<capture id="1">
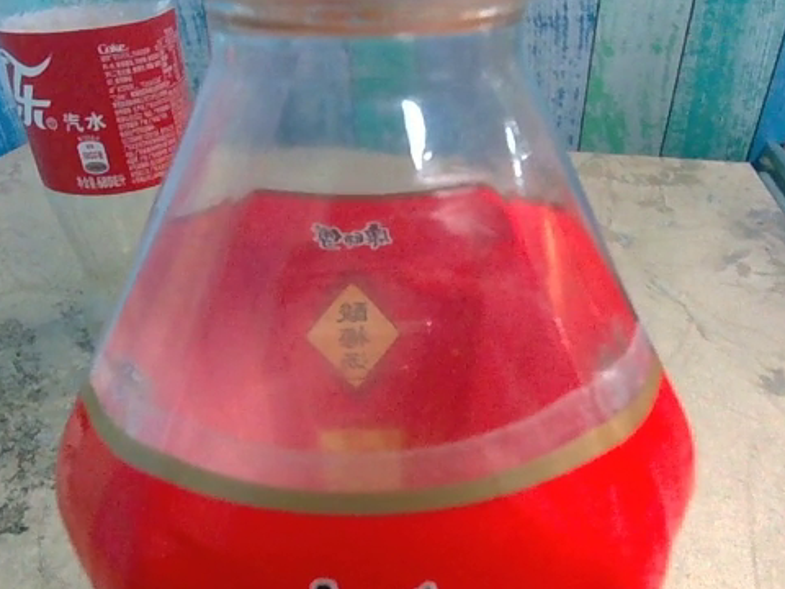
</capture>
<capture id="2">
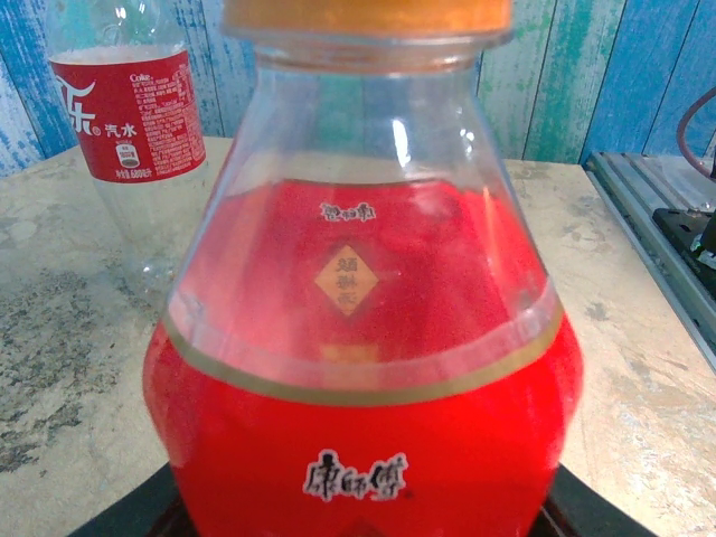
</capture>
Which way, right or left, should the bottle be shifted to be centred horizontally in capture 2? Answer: right
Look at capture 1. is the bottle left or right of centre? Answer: left
